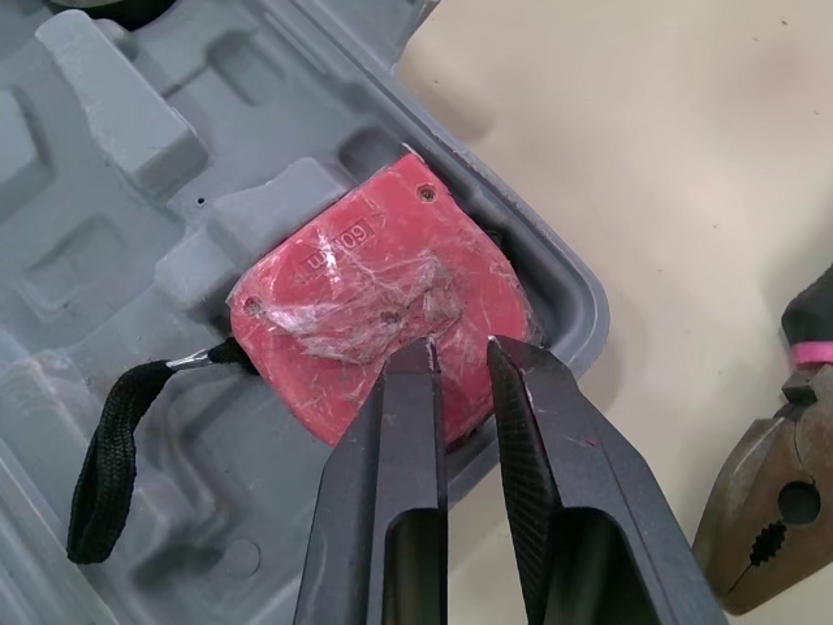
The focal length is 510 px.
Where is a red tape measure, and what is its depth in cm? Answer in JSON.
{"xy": [379, 300], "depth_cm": 9.8}
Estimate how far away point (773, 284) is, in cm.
11.2
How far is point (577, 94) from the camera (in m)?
0.12
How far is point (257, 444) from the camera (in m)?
0.11
